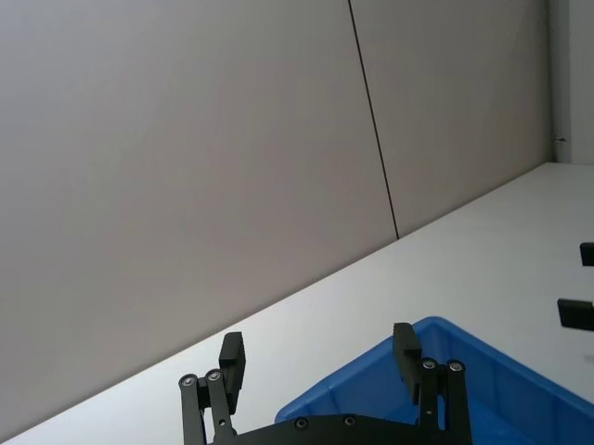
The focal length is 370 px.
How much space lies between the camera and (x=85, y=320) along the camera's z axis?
454 millimetres

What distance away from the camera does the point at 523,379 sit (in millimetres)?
262

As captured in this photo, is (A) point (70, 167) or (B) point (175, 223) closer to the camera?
(A) point (70, 167)

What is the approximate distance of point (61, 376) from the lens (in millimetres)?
453

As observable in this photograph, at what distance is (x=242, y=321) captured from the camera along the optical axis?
539mm

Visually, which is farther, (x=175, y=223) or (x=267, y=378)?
(x=175, y=223)

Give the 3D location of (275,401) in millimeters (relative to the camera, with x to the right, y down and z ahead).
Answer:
(-25, 199, 391)

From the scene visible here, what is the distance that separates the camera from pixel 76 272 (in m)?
0.44

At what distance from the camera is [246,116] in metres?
0.50

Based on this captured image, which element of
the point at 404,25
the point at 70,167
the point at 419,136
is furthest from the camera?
the point at 419,136

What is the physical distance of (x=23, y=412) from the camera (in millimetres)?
439

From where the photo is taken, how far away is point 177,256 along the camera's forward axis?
1.623 feet

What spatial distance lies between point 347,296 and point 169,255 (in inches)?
10.10

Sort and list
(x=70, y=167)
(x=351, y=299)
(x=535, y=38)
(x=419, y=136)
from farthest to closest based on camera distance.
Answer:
(x=535, y=38)
(x=419, y=136)
(x=351, y=299)
(x=70, y=167)

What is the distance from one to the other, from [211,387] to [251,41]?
45.5 centimetres

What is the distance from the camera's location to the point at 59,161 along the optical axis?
1.361 feet

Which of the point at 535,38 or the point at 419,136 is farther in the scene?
the point at 535,38

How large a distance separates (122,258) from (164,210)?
79 mm

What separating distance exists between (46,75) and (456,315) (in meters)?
0.54

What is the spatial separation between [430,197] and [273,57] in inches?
15.08

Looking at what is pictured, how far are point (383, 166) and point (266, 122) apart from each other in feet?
0.74

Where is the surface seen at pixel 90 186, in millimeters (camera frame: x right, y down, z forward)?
(-248, -36, 433)

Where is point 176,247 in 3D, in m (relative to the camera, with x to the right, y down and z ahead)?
(-0.164, 0.040, 0.492)
